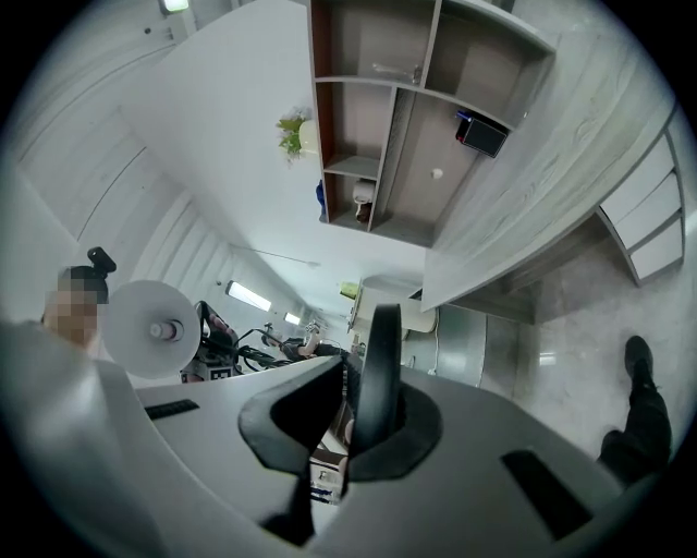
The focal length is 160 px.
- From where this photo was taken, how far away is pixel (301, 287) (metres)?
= 3.139
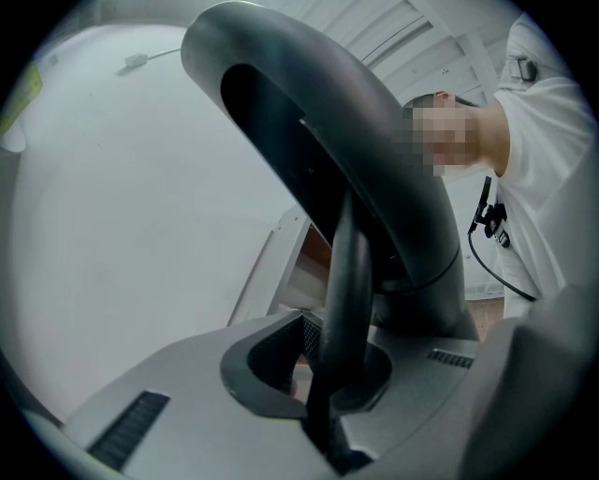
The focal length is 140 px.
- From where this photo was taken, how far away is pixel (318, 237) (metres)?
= 0.257
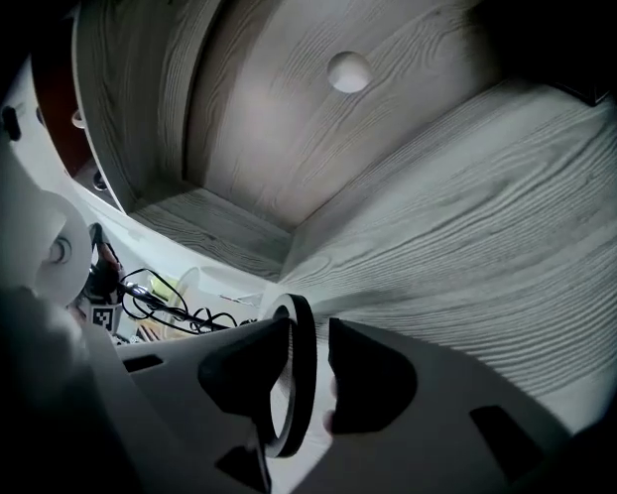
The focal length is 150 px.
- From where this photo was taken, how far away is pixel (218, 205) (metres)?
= 0.289
